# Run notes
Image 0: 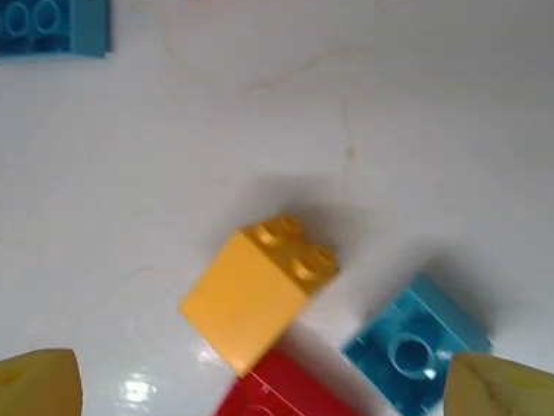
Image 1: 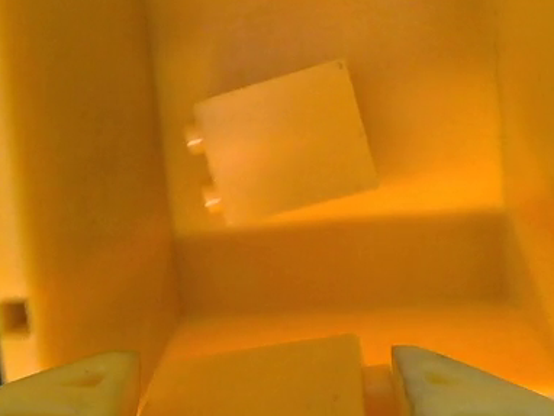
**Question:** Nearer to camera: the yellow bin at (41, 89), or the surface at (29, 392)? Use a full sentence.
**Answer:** Between the yellow bin at (41, 89) and the surface at (29, 392), the one that comes first in depth is the surface at (29, 392).

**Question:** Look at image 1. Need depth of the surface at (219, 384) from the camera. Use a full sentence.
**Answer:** The estimated depth of the surface at (219, 384) from the camera is 9.1 centimeters.

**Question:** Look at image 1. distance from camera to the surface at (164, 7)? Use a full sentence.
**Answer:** The range from the camera to the surface at (164, 7) is 16.0 centimeters.

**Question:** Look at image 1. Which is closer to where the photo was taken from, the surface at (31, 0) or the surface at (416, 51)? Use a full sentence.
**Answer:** Between the surface at (416, 51) and the surface at (31, 0), the nearer to the camera turns out to be the surface at (31, 0).

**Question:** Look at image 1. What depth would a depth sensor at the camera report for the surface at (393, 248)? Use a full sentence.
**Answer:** By my estimate, the surface at (393, 248) is 16.8 centimeters from the camera.

